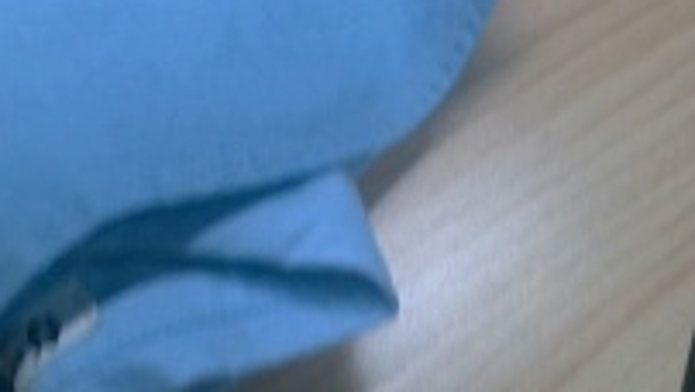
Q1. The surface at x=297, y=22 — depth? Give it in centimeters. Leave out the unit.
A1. 19.4

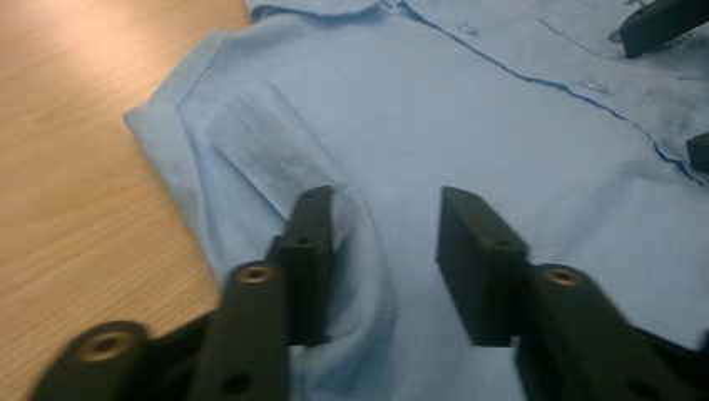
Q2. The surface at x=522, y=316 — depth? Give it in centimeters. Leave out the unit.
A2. 7.1

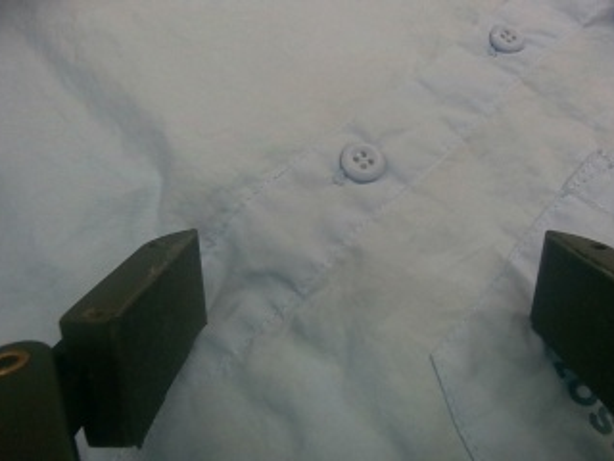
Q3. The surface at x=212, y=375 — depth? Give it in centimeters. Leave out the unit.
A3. 9.3

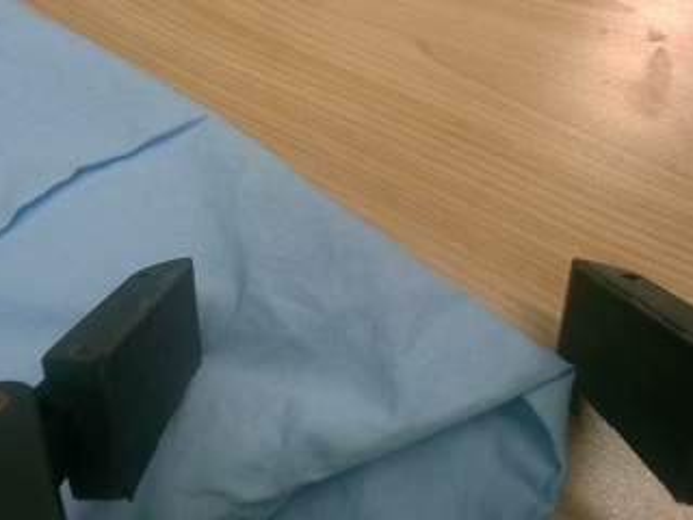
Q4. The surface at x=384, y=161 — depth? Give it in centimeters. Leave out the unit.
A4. 13.2

